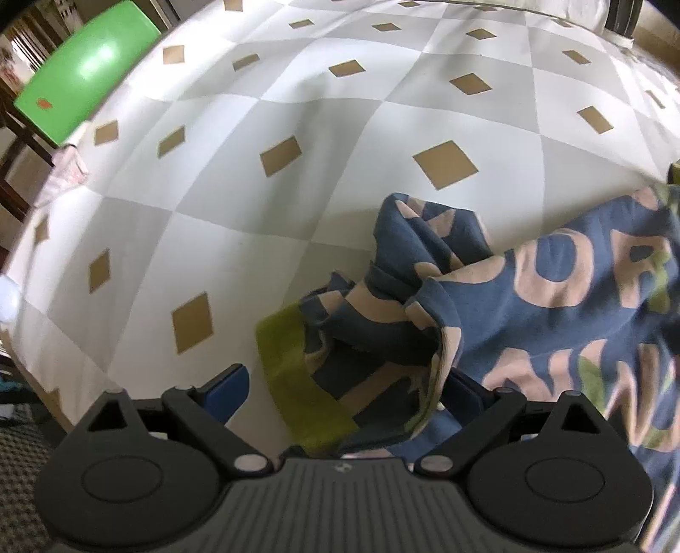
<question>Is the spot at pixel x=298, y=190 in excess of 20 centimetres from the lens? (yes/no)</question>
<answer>Yes.</answer>
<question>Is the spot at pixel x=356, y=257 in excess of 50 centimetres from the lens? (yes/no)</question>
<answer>No.</answer>
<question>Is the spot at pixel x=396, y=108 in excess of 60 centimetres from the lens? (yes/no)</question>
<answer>No.</answer>
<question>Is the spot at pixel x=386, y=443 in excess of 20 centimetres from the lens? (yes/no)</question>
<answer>No.</answer>
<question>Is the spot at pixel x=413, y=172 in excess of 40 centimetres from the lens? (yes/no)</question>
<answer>No.</answer>
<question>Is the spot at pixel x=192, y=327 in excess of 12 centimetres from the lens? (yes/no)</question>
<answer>Yes.</answer>
